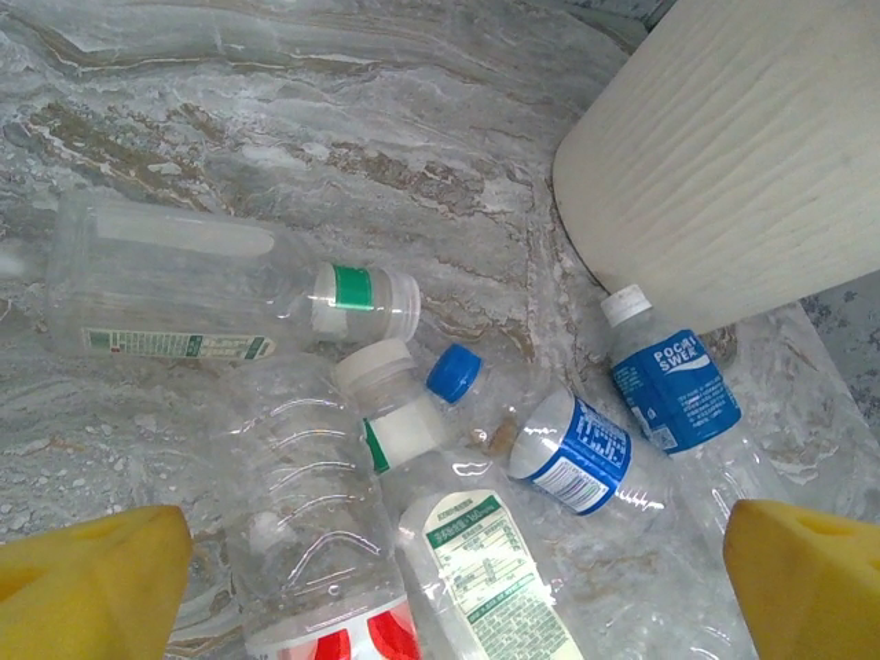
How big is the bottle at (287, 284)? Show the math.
Physical span: about 16.0 cm
Opposite edges: (49, 271), (418, 292)
Span in the image = sqrt((418 - 49)^2 + (292 - 271)^2) = 370 px
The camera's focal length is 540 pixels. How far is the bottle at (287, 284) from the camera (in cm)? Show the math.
Depth = focal length * physical span / span in the image = 540 * 16.0 / 370 = 23.4 cm
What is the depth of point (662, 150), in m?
0.349
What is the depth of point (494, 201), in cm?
41.2
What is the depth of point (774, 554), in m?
0.080
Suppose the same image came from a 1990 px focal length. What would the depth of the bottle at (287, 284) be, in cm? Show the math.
Depth = focal length * physical span / span in the image = 1990 * 16.0 / 370 = 86.1 cm
